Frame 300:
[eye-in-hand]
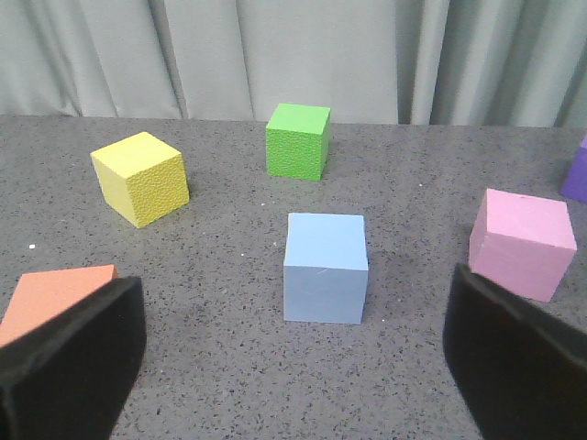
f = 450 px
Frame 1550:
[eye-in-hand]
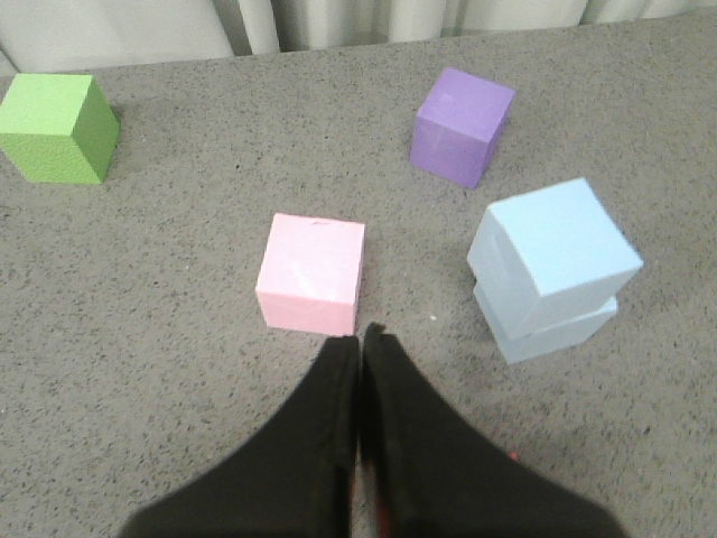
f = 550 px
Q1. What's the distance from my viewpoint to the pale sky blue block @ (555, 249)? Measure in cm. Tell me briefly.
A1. Looks like 28 cm.

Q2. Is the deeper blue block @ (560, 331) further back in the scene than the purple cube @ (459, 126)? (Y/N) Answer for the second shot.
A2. N

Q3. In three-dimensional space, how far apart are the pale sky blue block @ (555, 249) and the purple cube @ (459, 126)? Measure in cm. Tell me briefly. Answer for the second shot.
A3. 16 cm

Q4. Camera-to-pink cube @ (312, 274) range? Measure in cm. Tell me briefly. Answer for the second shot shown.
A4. I'd estimate 34 cm.

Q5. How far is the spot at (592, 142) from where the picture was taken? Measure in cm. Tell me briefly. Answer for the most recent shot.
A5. Estimated at 48 cm.

